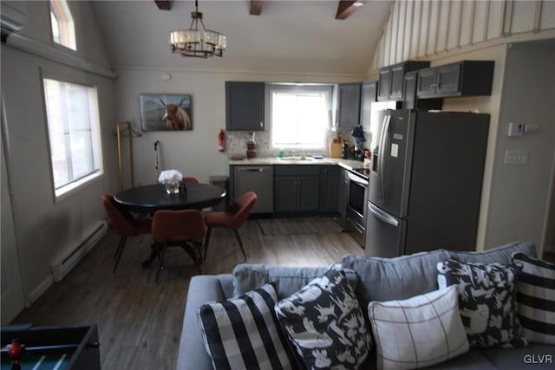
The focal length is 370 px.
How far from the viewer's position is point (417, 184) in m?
3.41

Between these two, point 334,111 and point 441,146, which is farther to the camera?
point 334,111

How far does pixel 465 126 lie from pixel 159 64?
4.41 metres

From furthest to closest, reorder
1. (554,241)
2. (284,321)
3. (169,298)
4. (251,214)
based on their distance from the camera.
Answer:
(251,214), (554,241), (169,298), (284,321)

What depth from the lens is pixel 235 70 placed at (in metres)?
5.89

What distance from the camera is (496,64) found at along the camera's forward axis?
3.31 meters

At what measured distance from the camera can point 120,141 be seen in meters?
5.63

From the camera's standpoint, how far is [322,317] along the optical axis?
1604 millimetres

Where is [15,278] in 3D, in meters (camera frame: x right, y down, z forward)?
(-2.06, 0.73, 2.88)

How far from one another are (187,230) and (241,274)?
183 centimetres

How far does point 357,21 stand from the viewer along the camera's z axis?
518 cm

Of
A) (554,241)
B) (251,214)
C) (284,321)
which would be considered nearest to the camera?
(284,321)

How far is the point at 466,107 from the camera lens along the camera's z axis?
3.77 metres

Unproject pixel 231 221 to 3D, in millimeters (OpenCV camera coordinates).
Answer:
(-514, 403, 4062)

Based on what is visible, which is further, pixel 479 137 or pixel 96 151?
pixel 96 151

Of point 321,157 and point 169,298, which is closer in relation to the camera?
point 169,298

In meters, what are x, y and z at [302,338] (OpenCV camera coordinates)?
(0.10, 0.65, 1.56)

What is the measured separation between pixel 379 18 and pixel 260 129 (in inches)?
93.6

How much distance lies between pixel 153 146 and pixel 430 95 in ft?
13.7

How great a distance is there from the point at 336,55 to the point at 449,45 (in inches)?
84.0

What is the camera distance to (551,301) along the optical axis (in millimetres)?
1912

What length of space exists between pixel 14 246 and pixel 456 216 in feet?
12.6

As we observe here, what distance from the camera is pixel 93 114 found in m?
4.88
